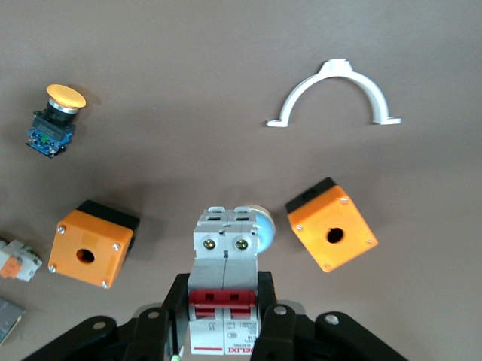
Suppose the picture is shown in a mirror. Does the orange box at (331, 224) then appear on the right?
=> no
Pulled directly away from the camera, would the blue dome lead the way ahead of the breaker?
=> yes
